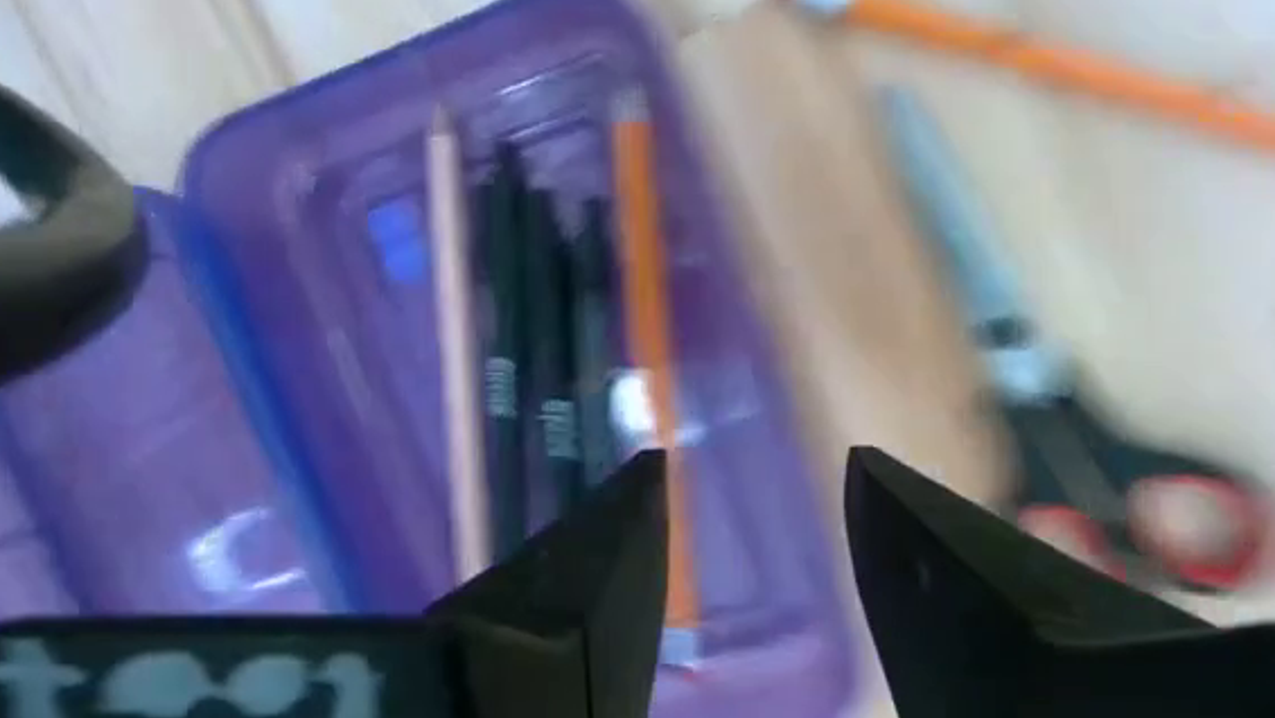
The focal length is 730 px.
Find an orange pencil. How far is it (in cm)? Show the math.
Position in the image: (639, 231)
Edges: (627, 93), (681, 662)
Span in the image = √((681 - 627)² + (662 - 93)²) = 572 px
Physical span ≈ 18.0 cm
Distance from the camera = focal length × physical span / span in the image = 730 × 18.0 / 572 = 23.0 cm
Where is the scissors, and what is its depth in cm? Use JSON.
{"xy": [1140, 509], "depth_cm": 21.5}
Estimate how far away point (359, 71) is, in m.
0.186
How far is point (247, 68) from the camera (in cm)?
22.7
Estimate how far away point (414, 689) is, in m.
0.036
